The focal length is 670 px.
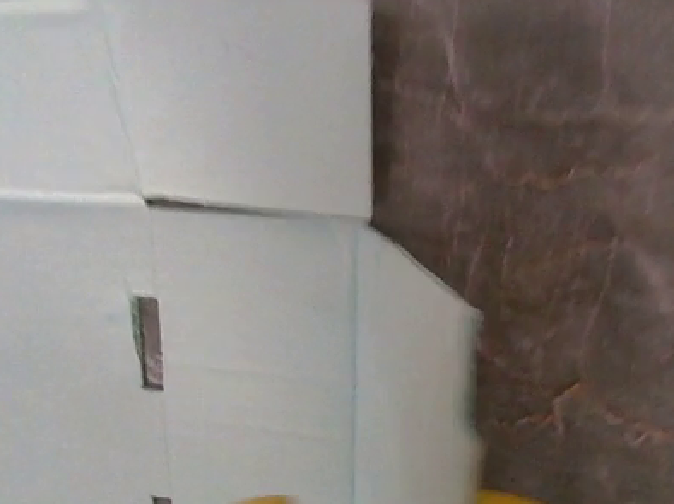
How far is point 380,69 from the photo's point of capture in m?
0.112

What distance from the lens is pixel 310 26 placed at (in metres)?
0.109

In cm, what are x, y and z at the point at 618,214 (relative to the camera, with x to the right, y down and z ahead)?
(4.7, -0.6, 10.8)

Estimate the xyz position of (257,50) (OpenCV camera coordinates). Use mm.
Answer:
(-13, -33, 112)

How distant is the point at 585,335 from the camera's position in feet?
0.375

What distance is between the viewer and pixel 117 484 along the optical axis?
0.146 m

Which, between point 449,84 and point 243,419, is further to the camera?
point 243,419

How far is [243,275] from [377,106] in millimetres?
40

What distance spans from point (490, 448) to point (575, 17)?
77 millimetres

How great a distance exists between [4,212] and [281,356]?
0.202ft

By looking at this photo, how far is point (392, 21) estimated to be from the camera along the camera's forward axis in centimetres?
11.0

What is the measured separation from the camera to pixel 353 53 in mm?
108

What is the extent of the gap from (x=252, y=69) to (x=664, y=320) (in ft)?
0.269

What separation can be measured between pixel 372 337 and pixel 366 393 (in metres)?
0.011

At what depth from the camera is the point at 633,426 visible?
0.116 m

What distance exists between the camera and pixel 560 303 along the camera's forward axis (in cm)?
11.4

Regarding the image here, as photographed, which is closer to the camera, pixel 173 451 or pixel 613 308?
pixel 613 308

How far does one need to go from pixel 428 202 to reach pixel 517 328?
2.8 cm

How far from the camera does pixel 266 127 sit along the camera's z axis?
11.6 centimetres

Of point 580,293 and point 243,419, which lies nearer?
point 580,293

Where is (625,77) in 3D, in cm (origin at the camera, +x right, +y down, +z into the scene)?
(4.5, -2.7, 10.3)
